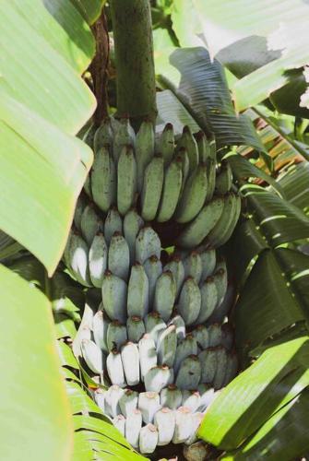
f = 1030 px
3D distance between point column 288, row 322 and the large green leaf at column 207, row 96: 0.65m.
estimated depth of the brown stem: 2.26m.
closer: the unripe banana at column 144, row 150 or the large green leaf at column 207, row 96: The unripe banana.
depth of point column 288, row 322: 2.16m.
